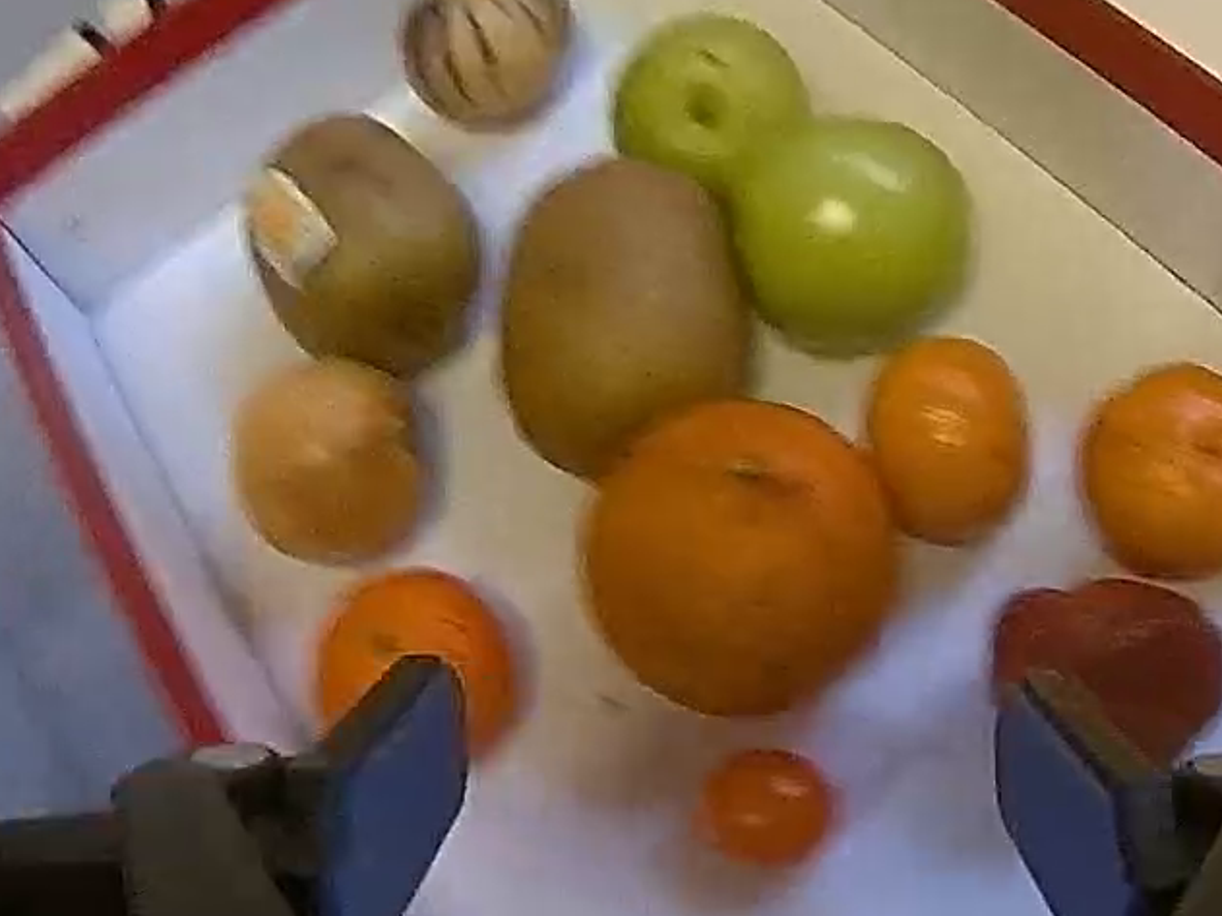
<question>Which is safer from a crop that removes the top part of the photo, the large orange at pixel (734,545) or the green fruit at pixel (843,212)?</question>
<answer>The large orange.</answer>
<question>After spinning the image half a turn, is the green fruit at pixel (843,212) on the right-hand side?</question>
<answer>No.</answer>
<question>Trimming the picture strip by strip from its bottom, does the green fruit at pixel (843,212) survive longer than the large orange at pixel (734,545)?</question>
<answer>Yes.</answer>
